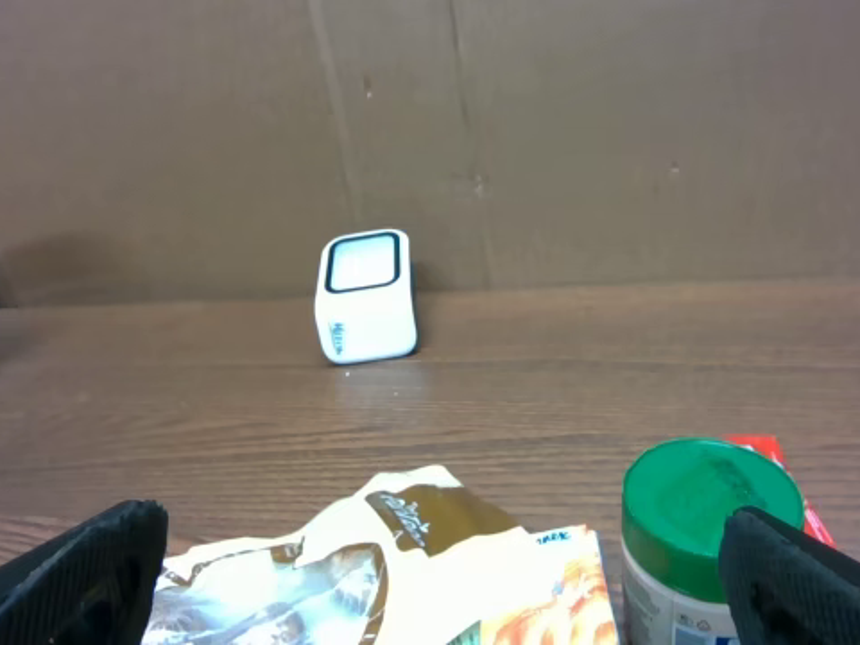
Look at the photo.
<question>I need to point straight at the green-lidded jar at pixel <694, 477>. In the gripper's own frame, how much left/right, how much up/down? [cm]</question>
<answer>right: 9.8 cm; down: 8.0 cm</answer>
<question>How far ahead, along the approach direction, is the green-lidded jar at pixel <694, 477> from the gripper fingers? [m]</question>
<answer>0.111 m</answer>
